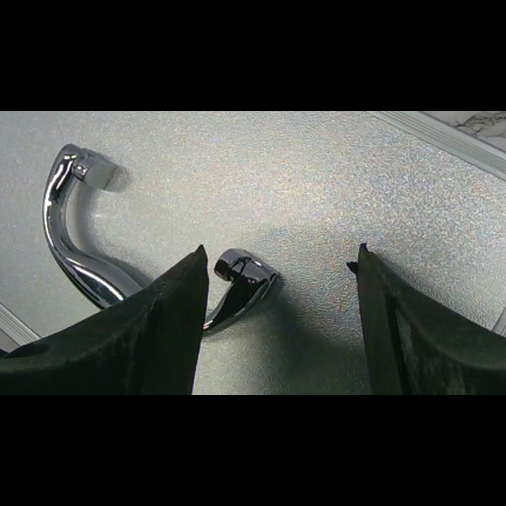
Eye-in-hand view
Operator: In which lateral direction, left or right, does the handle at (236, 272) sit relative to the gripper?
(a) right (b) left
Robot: b
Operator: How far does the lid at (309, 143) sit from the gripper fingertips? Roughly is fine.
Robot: 4 centimeters
